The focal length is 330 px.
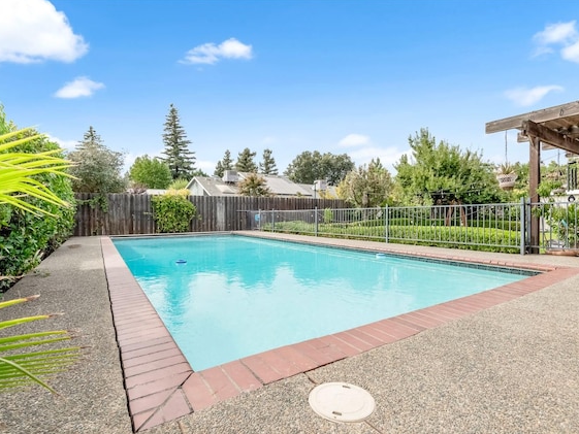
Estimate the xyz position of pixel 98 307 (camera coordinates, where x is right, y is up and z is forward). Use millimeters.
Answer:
(-1863, -886, 3249)

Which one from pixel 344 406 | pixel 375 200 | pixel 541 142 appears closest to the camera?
pixel 344 406

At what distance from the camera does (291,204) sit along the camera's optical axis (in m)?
19.1

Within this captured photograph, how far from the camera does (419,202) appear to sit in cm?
1579

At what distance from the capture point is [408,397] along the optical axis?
1735 mm

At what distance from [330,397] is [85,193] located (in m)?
15.0

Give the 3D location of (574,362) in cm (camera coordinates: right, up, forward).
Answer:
(179, -92, 211)

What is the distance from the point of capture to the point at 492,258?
649 centimetres

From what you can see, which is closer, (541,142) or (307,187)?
(541,142)

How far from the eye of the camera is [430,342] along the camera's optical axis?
2410 millimetres

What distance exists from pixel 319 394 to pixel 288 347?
636mm

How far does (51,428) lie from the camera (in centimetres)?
150

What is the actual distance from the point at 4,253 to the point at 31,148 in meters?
2.36

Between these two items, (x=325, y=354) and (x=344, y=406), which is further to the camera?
(x=325, y=354)

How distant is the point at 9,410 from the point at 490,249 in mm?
8415

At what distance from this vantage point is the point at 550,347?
7.59ft

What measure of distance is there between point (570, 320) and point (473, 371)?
1.56m

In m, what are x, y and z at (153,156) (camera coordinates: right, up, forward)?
(-18.11, 8.09, 44.33)

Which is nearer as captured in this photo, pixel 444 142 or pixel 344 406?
pixel 344 406

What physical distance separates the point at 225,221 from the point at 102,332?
47.8ft

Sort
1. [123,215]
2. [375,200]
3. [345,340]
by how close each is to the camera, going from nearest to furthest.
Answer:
1. [345,340]
2. [123,215]
3. [375,200]

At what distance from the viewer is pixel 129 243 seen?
12166mm

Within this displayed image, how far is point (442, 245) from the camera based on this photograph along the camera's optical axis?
8.61m
